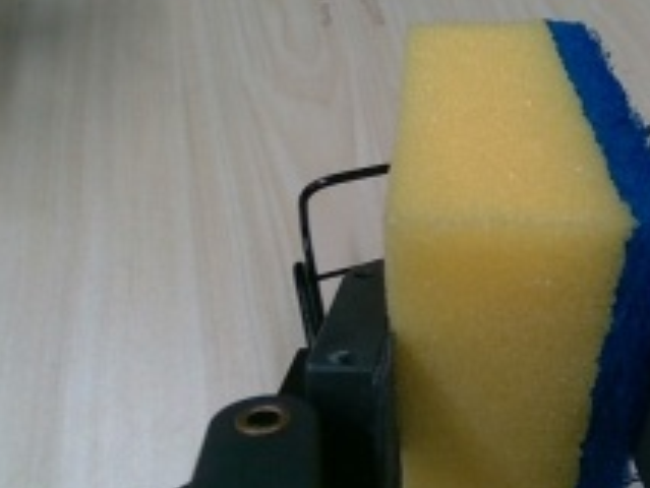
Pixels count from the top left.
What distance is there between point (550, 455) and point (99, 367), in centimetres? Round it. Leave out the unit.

21

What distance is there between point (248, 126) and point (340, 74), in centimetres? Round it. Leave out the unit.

5

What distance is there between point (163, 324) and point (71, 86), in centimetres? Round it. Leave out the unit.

15

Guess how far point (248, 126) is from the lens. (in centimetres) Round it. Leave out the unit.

32

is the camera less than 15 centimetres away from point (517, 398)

yes

